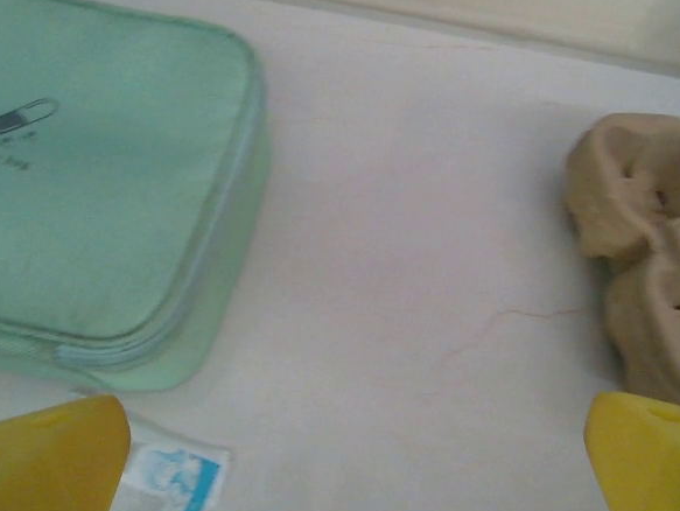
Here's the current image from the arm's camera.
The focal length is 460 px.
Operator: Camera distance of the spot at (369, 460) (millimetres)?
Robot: 285 mm
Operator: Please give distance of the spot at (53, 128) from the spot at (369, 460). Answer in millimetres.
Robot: 271 mm
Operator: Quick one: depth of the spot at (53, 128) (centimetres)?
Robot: 26.2 cm
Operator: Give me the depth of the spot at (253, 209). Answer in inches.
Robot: 12.9 in
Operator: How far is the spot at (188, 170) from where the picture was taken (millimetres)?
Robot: 258 mm
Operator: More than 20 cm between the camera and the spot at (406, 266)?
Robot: yes
